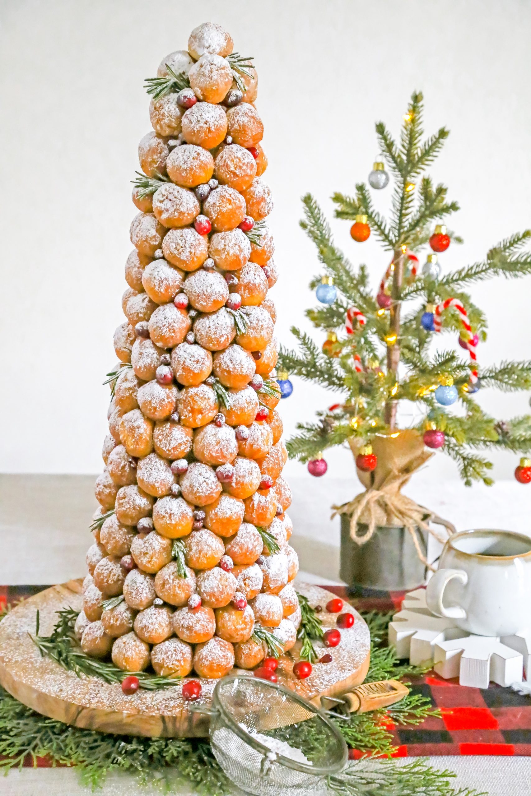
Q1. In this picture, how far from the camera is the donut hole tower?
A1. 102.4cm

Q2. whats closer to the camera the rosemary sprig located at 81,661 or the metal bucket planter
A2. the rosemary sprig

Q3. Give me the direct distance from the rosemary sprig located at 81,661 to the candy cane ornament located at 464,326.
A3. 53.4cm

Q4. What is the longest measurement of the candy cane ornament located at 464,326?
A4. 9.2cm

